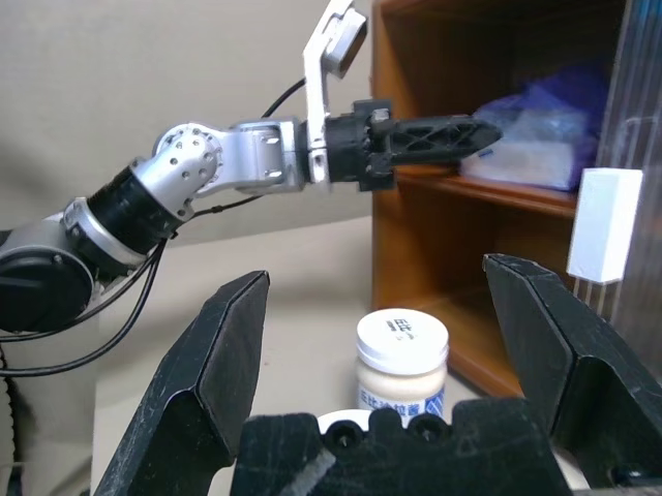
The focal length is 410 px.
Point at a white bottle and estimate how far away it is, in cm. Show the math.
Position in the image: (400, 343)
Edges: (357, 367), (446, 367)
Size in pixels = 446 − 357 = 89 px
Physical size ≈ 5.2 cm
Depth = focal length × physical size / size in pixels = 410 × 5.2 / 89 = 24.0 cm
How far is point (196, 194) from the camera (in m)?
0.29
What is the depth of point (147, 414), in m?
0.06
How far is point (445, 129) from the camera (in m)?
0.28
